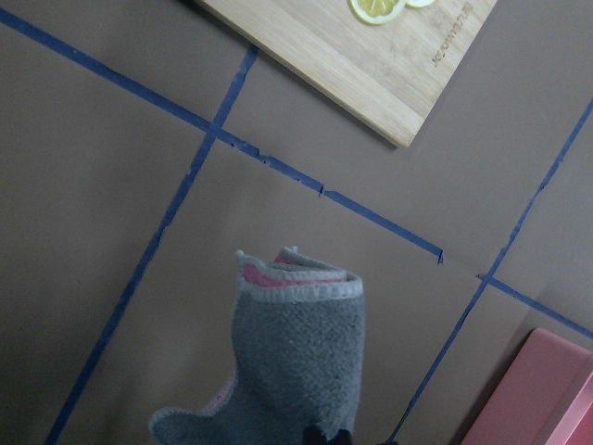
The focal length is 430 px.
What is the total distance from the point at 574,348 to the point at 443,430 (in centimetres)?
20.6

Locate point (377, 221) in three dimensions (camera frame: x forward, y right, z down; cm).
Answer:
(48.0, 9.0, -0.4)

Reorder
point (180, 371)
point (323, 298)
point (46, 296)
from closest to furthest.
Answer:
1. point (323, 298)
2. point (46, 296)
3. point (180, 371)

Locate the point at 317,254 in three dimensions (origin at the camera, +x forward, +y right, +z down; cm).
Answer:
(46.8, 2.2, 3.2)

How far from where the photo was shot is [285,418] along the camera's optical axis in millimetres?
174

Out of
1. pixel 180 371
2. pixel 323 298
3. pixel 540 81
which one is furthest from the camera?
pixel 540 81

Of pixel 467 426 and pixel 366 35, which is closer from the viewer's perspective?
pixel 366 35

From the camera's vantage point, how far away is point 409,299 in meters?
0.524

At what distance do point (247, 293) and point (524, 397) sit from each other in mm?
538

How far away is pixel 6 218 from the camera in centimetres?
36.4

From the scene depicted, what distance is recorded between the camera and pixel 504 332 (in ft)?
1.944

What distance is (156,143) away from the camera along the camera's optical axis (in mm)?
386

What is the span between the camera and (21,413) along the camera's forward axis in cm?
41.2

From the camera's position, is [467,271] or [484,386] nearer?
[467,271]

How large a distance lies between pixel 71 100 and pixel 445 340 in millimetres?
500

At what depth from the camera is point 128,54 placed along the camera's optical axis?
36.0 cm

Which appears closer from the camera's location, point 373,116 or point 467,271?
point 373,116

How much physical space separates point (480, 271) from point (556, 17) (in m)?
0.307

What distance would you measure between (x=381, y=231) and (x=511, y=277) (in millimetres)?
216

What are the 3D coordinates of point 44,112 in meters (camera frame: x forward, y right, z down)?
(0.352, -0.207, -0.092)

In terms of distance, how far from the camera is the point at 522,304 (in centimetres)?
58.9

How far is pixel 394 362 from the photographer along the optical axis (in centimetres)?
54.3

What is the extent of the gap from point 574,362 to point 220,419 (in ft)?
1.726
